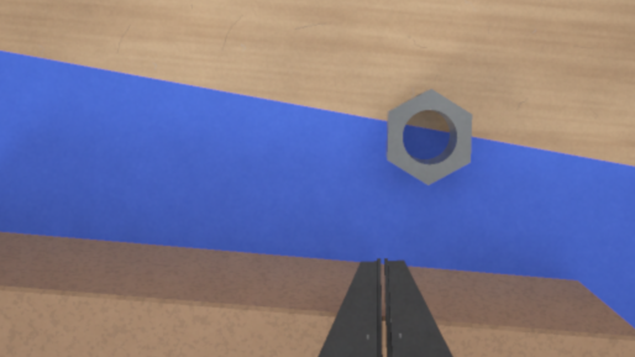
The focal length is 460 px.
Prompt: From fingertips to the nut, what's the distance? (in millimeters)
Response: around 46 mm

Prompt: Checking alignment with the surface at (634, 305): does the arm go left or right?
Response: right

